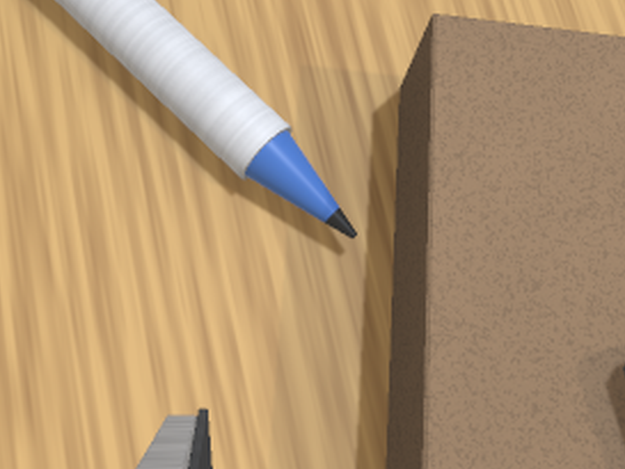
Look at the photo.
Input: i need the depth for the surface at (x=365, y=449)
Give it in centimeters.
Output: 22 cm or so.
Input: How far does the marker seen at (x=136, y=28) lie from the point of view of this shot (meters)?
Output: About 0.23 m from the camera.
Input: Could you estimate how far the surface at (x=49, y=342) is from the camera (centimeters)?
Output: Around 22 cm.
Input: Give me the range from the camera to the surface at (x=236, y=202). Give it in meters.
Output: The camera is 0.24 m from the surface at (x=236, y=202).
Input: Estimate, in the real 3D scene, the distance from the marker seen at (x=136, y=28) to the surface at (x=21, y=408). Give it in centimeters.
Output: approx 9 cm
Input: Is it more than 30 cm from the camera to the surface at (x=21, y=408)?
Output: no
